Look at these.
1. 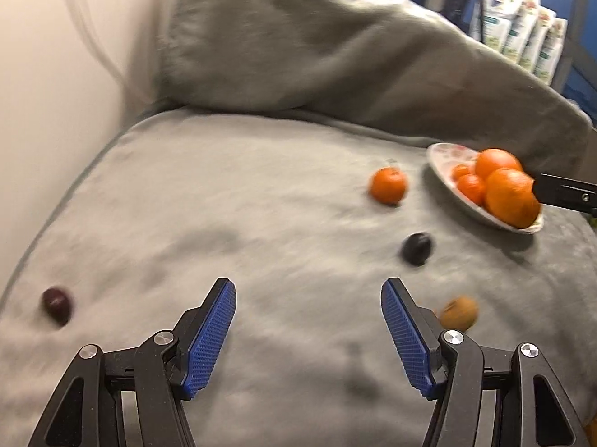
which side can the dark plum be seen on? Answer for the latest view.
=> Right.
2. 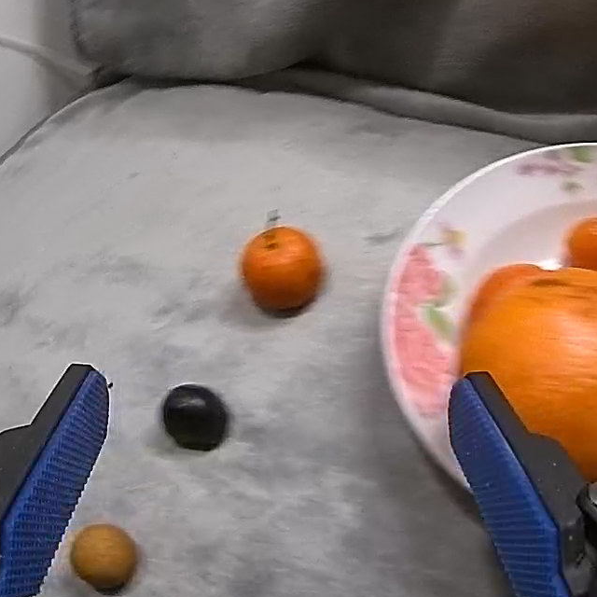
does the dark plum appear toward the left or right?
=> Left.
